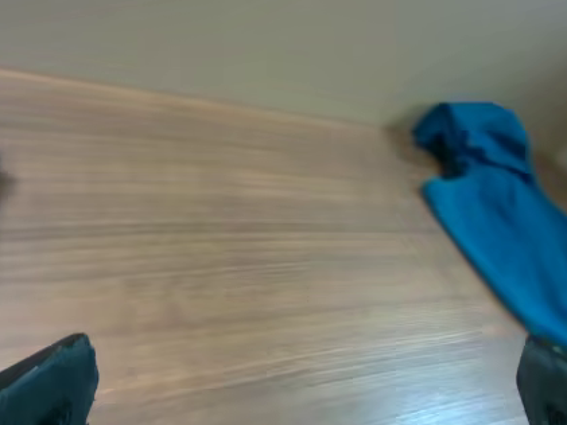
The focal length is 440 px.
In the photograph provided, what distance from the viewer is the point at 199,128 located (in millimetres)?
548

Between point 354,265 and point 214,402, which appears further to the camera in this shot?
point 354,265

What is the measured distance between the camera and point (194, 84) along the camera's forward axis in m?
0.576

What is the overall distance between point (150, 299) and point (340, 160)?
344 millimetres

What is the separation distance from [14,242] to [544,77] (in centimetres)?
82.8

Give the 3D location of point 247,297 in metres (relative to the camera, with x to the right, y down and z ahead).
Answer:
(-0.033, 0.078, 0.408)

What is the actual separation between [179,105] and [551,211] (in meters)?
0.596

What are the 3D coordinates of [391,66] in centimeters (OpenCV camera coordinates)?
(16.1, -21.9, 63.9)

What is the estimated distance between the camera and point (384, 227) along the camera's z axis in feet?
1.808

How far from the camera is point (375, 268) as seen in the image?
19.54 inches

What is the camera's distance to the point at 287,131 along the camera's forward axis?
24.27 inches

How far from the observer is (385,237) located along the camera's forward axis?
0.539 m

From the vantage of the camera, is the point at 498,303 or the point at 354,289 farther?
the point at 498,303

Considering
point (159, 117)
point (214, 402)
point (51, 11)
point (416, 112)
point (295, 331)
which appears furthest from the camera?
point (416, 112)

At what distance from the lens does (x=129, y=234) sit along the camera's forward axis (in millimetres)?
407

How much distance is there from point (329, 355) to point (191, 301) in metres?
0.132

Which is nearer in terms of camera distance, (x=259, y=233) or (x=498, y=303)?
(x=259, y=233)

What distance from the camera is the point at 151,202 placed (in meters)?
0.442

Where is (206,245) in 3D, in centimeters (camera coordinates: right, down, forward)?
(-7.4, 3.2, 43.0)

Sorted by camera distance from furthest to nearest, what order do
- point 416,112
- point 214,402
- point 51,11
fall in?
1. point 416,112
2. point 51,11
3. point 214,402

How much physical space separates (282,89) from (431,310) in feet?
1.177

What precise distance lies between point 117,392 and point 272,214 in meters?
0.240

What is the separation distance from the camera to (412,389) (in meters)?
0.403
